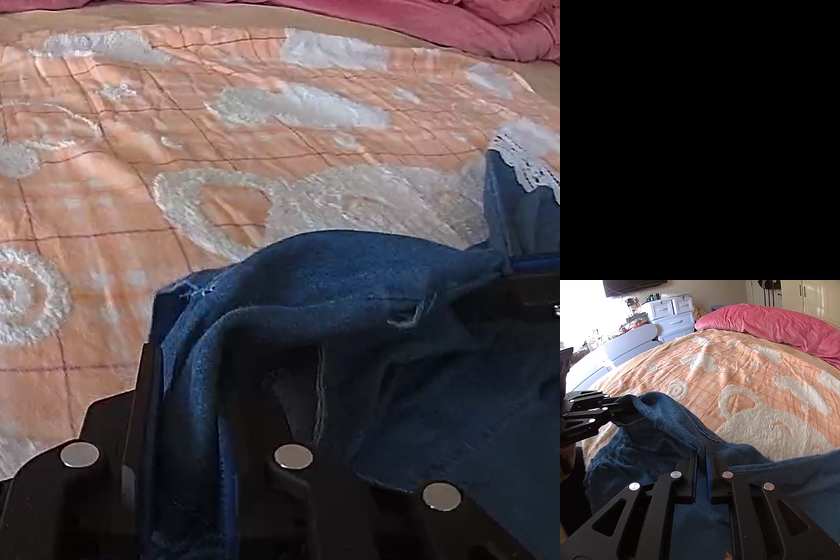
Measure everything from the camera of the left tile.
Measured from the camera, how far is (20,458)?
0.16 metres

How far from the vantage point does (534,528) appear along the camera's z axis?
159 millimetres

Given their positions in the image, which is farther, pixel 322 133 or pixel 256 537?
pixel 322 133

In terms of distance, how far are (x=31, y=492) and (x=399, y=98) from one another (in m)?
0.52

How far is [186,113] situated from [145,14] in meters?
0.33

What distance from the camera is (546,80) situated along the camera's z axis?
32.25 inches

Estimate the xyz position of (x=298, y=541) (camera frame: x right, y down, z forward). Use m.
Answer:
(0.005, 0.041, 0.069)

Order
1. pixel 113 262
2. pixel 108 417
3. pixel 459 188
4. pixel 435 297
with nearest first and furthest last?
pixel 108 417 < pixel 435 297 < pixel 113 262 < pixel 459 188

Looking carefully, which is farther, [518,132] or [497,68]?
[497,68]

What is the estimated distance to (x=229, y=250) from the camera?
0.894 ft

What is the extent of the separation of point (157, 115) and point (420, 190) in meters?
0.22

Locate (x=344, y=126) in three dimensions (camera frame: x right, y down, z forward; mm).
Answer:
(61, -136, 422)

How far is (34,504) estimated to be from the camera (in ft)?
0.20

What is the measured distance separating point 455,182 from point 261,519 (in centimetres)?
37.8

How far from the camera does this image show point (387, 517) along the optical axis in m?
0.07

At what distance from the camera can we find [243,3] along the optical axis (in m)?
0.70

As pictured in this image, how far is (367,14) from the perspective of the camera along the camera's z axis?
73.4cm

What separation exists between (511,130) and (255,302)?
52.0 cm

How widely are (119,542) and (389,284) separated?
105mm

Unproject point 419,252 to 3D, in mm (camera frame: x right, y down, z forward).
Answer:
(46, -8, 157)

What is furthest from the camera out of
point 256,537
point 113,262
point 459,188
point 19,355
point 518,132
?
point 518,132

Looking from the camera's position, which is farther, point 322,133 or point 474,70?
point 474,70

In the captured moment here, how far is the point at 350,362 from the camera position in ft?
0.48
